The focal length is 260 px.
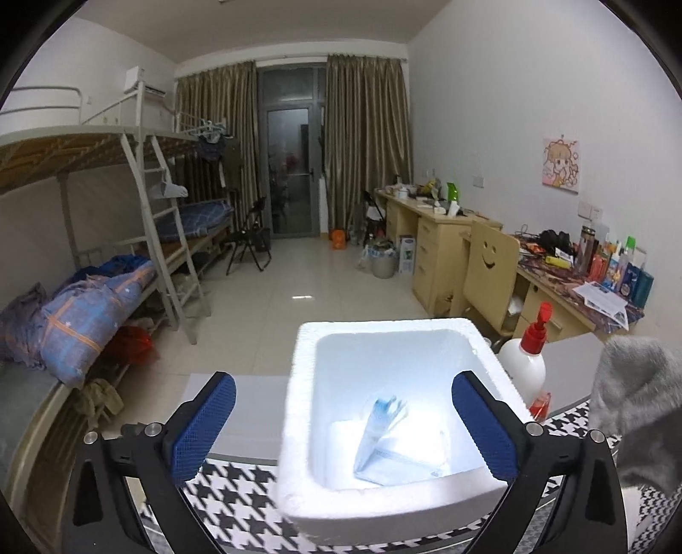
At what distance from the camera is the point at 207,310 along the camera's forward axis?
1907 mm

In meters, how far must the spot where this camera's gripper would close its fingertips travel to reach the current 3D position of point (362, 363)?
0.13

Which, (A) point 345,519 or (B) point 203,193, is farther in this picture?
(B) point 203,193

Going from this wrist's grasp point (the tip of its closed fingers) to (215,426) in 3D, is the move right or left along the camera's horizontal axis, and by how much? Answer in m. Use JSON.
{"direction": "left", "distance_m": 0.050}

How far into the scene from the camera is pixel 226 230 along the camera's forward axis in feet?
10.62

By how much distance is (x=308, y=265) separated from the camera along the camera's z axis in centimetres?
280.7

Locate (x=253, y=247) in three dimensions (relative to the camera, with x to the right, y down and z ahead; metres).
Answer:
(-1.136, -0.620, 3.160)

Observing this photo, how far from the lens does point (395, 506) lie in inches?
3.96

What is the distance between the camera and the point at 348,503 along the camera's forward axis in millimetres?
104

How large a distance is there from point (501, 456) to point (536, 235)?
1.65m

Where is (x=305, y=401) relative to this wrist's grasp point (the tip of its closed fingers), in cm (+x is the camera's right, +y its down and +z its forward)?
(-2.5, 3.7, 3.8)

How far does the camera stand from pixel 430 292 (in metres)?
1.88

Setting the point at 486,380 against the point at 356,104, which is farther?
the point at 356,104

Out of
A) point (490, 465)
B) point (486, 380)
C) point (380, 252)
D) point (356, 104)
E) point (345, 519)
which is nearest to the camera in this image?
point (490, 465)

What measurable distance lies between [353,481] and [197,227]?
294.4cm

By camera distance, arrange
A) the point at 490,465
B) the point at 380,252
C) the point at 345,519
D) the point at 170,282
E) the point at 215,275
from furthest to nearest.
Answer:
the point at 215,275, the point at 380,252, the point at 170,282, the point at 345,519, the point at 490,465

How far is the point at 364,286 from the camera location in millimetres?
2380

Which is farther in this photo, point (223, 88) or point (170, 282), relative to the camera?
point (223, 88)

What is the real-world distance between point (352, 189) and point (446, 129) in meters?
1.54

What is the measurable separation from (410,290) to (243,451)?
2169mm

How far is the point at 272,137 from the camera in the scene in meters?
3.10

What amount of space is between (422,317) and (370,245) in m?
0.95

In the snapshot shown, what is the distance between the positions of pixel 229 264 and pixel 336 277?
1.25 m

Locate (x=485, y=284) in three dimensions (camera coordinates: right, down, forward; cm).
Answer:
(66.3, -5.9, 109.7)

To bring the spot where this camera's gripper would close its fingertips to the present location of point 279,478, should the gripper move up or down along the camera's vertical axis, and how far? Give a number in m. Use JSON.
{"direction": "down", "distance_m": 0.065}

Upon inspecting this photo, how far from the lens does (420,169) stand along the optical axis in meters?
3.00

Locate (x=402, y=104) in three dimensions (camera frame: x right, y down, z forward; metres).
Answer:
(0.817, -2.657, 2.855)
